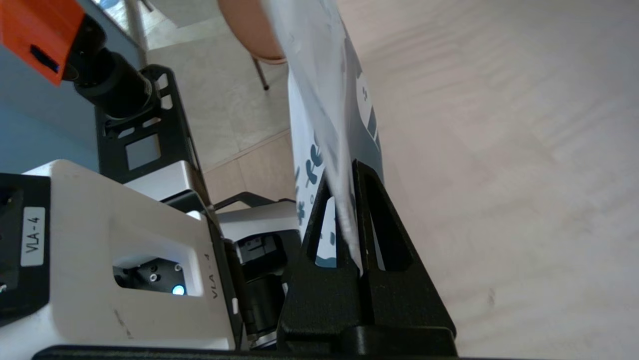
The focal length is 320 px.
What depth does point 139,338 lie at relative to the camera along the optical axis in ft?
0.812

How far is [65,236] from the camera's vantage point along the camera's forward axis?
0.219 meters

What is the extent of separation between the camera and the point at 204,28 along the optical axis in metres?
1.587

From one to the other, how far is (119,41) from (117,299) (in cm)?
158.1

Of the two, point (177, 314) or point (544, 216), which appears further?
point (177, 314)

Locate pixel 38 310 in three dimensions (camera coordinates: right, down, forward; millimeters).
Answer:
(-169, 78, 188)

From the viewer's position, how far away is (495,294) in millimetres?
198

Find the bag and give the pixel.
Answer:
[329,100]

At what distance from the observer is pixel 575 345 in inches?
7.01

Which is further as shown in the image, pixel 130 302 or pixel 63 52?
pixel 63 52

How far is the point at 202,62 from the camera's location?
1.497 metres

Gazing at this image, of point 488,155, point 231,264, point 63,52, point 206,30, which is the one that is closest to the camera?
point 488,155

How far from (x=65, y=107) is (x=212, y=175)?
512mm

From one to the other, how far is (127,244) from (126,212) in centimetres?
3.1

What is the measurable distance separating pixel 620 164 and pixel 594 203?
0.032 m

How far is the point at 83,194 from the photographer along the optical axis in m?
0.250

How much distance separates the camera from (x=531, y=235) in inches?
8.19

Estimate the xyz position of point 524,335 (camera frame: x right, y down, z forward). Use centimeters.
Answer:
(11.7, 9.1, 18.5)
